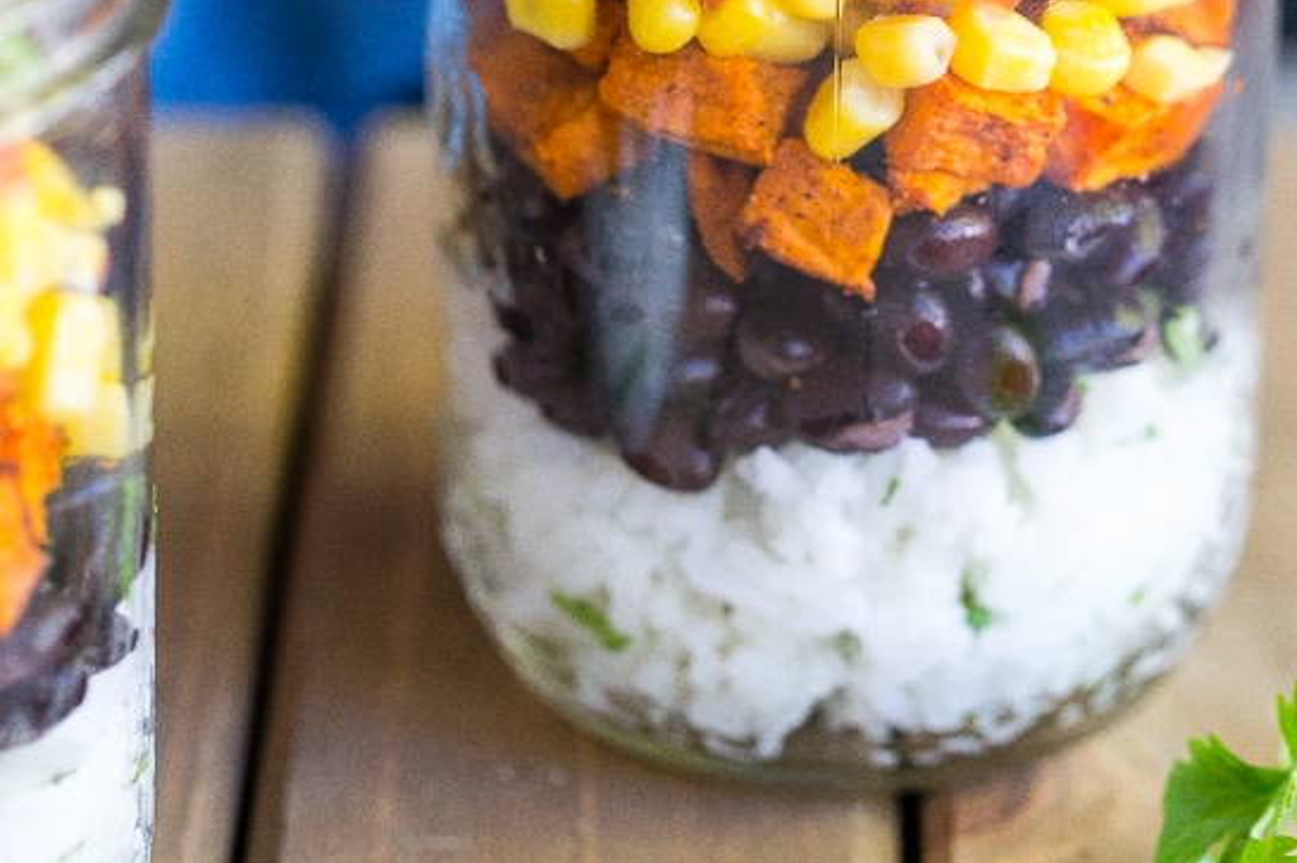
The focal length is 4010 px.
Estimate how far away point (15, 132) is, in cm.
33.5
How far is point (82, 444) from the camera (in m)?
0.345
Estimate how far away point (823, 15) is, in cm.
36.9
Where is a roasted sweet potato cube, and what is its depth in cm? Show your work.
Pixel: (704, 98)
Opposite edges: (602, 79), (787, 115)
Span in the image = √((787 − 602)² + (115 − 79)²) = 188 px
Physical span ≈ 1.8 cm
Depth = focal length × physical span ÷ span in the image = 4010 × 1.8 ÷ 188 = 38.4 cm
